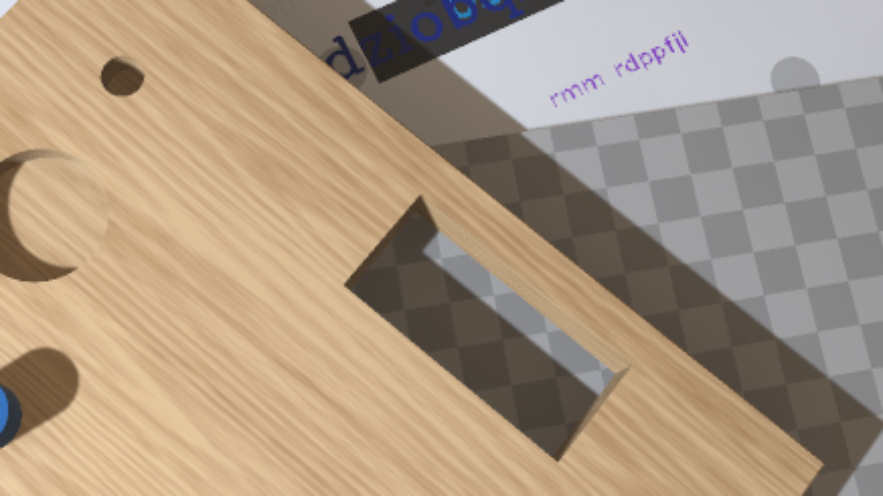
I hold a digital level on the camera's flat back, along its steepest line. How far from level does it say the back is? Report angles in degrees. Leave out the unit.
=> 13
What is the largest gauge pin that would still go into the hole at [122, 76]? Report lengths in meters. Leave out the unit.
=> 0.01
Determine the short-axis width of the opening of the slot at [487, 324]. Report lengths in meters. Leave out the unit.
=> 0.03
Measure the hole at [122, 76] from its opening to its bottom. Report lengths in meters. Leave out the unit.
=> 0.01
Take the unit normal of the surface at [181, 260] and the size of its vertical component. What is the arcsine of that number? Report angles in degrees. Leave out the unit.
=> 90
